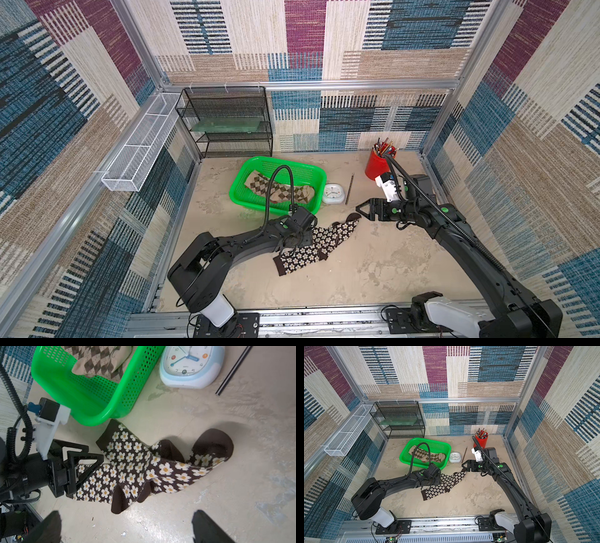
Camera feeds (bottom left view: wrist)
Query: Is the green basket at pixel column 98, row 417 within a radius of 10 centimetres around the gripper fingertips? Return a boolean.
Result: False
